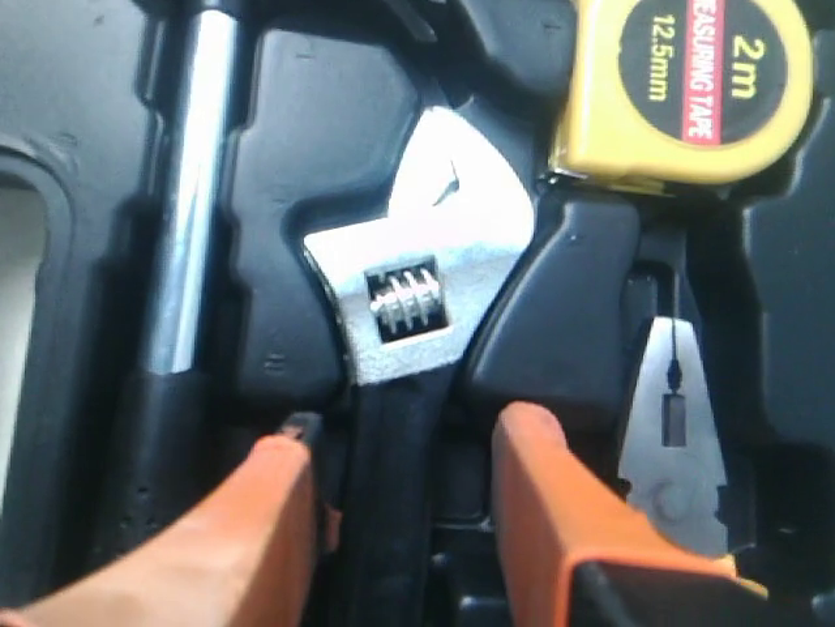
Q1. When adding a border on one side to centre the yellow tape measure, which side gets the border, right or left?
A1. Right

Q2. When the yellow tape measure is dragged toward the photo's centre, which side of it leads, right or left?
A2. Left

